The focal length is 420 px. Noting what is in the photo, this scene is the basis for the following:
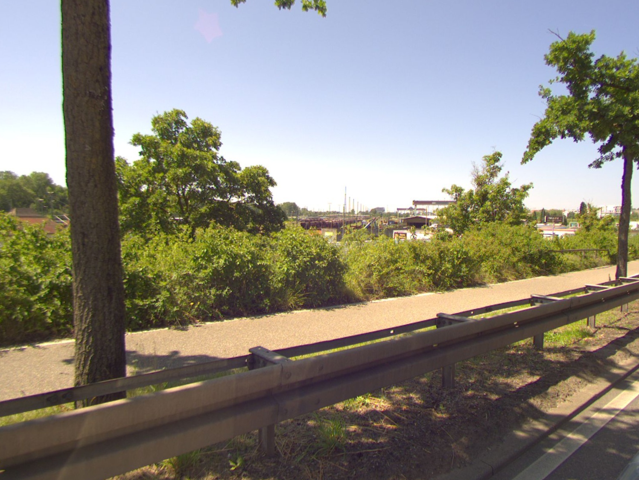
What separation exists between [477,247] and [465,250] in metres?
0.78

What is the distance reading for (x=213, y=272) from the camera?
6.38 metres

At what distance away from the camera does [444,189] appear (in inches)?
781

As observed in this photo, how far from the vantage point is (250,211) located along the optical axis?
13.5m

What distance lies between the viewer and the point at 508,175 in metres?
17.4

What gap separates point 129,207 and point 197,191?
219 centimetres

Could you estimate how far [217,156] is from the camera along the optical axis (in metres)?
12.7

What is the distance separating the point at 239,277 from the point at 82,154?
4282mm

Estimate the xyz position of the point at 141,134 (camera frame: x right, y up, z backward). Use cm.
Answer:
(-502, 286, -1186)

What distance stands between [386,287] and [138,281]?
5100 mm

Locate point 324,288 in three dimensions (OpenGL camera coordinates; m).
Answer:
(0.10, -0.86, -7.81)

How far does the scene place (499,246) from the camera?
13482mm

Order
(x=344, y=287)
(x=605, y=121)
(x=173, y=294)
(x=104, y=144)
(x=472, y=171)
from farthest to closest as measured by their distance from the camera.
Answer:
1. (x=472, y=171)
2. (x=605, y=121)
3. (x=344, y=287)
4. (x=173, y=294)
5. (x=104, y=144)

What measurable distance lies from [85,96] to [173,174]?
30.2ft

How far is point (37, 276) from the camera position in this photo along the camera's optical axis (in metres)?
5.21

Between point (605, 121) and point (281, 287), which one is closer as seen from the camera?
point (281, 287)

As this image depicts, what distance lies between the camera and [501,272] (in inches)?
492

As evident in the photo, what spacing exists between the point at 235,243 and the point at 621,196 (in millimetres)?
9740

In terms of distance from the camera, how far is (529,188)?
63.7 ft

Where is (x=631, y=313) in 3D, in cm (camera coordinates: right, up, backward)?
(545, -123, -745)

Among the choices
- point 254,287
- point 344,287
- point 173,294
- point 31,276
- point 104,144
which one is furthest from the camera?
point 344,287

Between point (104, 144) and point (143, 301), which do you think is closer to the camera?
point (104, 144)

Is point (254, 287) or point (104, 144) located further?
point (254, 287)
